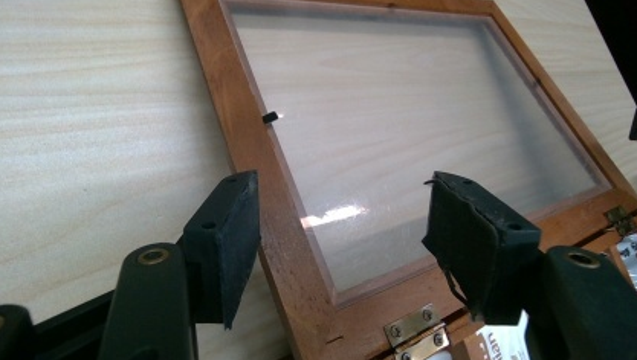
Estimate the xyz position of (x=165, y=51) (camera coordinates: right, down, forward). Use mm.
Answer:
(-75, -63, 161)

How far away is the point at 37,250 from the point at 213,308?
92 millimetres

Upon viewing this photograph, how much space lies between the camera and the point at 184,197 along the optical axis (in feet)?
0.478

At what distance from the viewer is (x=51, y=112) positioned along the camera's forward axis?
133 mm

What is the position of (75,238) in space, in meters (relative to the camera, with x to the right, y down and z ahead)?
(-0.092, 0.022, 0.125)

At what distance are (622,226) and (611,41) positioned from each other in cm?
40.5

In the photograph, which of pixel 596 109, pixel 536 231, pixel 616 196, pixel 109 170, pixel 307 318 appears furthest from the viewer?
pixel 596 109

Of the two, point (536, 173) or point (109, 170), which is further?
point (536, 173)

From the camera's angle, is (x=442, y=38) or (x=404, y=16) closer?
(x=404, y=16)

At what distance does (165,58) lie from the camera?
0.524ft

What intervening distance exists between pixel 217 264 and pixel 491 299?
2.37 inches

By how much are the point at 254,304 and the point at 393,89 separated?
15.9cm

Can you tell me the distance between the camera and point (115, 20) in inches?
6.07

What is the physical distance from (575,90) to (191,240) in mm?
405

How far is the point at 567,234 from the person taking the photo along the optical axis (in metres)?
0.176

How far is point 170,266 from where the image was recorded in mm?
64

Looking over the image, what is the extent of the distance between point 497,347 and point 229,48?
18.3 cm

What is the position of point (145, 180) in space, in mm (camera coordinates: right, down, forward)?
(-74, 0, 141)

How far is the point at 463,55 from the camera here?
26.8cm

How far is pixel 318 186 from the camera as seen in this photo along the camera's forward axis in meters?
0.176

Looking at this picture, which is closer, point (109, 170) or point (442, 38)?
point (109, 170)

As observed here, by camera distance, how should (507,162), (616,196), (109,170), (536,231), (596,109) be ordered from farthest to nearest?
(596,109) → (507,162) → (616,196) → (109,170) → (536,231)

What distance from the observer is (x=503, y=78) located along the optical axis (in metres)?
0.284
